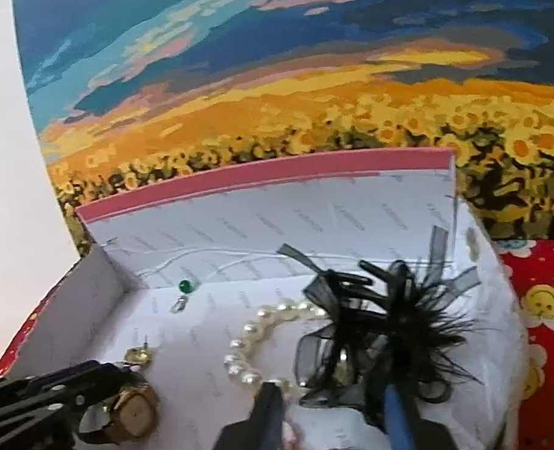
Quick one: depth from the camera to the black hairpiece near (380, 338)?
13.9 centimeters
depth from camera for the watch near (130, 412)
16.8 centimeters
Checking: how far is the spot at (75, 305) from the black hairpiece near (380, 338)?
24.0 centimeters
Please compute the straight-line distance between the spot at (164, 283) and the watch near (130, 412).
14.3 centimeters
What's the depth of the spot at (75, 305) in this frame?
26.3 centimeters
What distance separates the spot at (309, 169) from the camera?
21.3 centimeters
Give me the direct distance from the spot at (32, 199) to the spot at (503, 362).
55.3 centimeters
